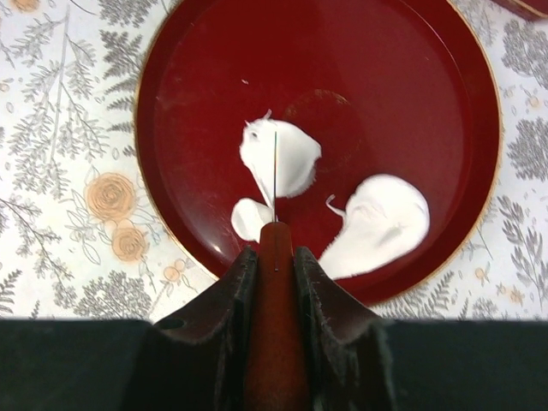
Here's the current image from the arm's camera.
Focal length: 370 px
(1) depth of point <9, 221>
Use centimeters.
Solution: About 29.5 cm
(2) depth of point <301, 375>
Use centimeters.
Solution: About 8.6 cm
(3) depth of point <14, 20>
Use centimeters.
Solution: About 30.0 cm
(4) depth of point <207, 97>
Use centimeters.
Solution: About 31.0 cm
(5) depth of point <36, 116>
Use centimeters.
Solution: About 30.0 cm
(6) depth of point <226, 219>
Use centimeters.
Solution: About 30.8 cm
